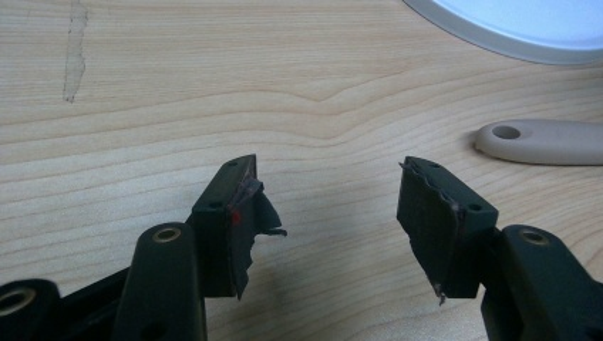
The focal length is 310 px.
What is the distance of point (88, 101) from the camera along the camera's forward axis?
150 millimetres

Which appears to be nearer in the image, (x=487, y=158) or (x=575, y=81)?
(x=487, y=158)

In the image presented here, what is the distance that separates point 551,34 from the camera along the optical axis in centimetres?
20.8

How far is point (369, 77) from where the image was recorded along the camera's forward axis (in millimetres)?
181

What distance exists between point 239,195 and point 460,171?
12.2 centimetres

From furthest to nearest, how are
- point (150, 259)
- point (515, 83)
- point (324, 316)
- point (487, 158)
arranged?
point (515, 83)
point (487, 158)
point (324, 316)
point (150, 259)

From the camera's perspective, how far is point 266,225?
3.91 inches

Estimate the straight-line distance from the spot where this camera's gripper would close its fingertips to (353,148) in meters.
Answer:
0.05

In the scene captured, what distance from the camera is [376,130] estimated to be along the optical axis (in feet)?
0.53

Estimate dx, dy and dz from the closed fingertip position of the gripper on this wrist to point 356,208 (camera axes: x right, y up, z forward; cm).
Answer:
(1.5, -1.5, 2.7)

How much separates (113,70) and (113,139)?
4.5cm

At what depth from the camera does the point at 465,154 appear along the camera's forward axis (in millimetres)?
161

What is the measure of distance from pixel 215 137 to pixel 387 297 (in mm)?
104

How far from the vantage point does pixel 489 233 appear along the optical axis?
7.2 centimetres

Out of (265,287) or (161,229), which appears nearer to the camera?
(161,229)

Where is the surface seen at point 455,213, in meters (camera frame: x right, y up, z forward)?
(0.036, -0.010, 0.072)

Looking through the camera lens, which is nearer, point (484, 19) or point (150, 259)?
point (150, 259)

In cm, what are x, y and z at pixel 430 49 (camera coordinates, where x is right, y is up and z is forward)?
(8.4, 8.0, 20.1)

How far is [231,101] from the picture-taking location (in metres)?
0.16

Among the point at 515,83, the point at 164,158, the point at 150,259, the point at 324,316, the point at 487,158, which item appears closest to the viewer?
the point at 150,259

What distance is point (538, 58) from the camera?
206 millimetres

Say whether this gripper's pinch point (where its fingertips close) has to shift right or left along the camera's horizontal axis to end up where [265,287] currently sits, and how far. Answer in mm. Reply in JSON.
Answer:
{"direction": "left", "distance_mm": 24}

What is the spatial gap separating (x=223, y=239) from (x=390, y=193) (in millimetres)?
93

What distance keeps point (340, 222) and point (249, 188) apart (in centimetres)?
5.8

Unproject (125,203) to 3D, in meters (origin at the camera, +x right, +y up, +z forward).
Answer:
(-0.073, -0.014, 0.128)

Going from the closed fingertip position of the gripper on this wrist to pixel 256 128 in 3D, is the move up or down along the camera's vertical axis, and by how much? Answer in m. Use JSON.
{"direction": "up", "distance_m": 0.023}
